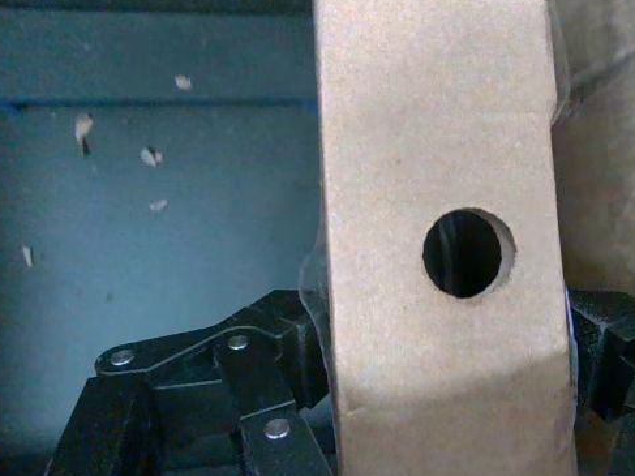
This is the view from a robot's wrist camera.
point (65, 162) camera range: 299 millimeters
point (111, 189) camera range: 300 millimeters
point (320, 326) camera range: 124 millimeters
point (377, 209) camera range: 115 millimeters
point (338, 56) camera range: 117 millimeters
